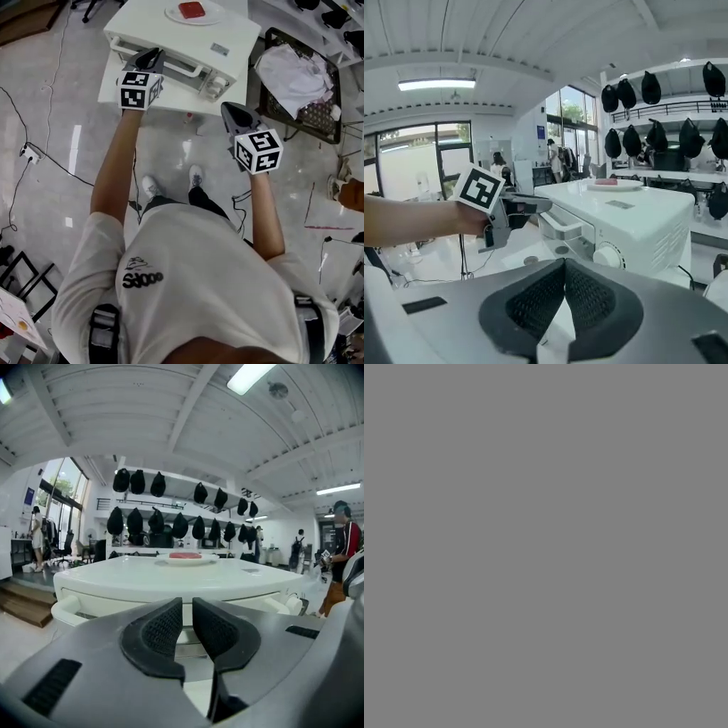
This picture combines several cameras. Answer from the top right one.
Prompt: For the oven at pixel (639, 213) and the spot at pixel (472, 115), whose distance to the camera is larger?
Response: The spot at pixel (472, 115).

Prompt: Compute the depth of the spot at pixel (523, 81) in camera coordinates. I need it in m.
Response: 2.47 m.

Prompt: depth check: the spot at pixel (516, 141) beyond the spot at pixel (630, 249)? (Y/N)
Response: Y.

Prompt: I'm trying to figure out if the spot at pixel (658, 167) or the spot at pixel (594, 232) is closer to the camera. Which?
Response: The spot at pixel (594, 232).

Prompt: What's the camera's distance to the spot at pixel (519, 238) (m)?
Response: 2.15 m.

